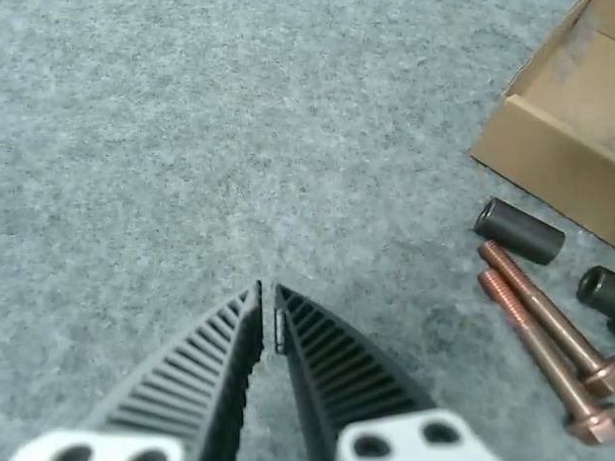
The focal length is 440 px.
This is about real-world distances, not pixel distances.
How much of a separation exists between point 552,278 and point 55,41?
0.266m

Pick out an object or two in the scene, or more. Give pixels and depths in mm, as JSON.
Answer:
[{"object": "sleeve", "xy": [519, 231], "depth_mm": 182}, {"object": "bolts", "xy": [547, 322], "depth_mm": 171}]

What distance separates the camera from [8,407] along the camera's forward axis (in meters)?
0.153

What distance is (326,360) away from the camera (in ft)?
0.318

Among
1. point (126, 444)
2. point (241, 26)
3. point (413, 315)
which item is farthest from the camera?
point (241, 26)

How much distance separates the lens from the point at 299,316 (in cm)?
11.2

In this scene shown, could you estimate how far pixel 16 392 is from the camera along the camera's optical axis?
0.510ft

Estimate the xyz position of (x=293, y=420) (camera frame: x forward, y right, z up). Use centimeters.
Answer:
(15.6, -0.5, -6.7)

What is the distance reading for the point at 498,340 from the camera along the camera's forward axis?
0.563 ft

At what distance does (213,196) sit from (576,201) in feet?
0.514

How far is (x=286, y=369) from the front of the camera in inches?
6.39

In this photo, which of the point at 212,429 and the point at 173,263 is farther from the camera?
the point at 173,263

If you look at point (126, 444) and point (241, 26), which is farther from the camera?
point (241, 26)

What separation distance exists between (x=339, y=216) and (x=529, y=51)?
0.149 meters

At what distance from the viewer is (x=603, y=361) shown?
163mm

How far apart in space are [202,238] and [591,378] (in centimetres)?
15.8

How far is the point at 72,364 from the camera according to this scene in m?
0.161

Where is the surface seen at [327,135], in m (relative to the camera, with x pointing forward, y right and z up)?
(0.214, 0.009, 0.045)
